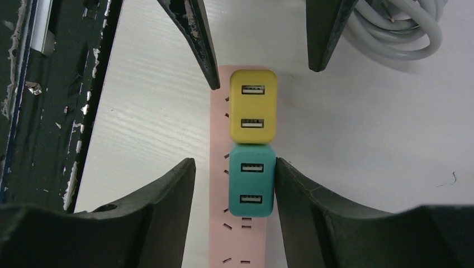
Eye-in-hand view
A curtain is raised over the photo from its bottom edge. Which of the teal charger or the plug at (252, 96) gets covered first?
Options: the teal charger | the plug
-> the teal charger
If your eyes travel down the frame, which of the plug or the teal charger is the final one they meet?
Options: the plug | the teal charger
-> the teal charger
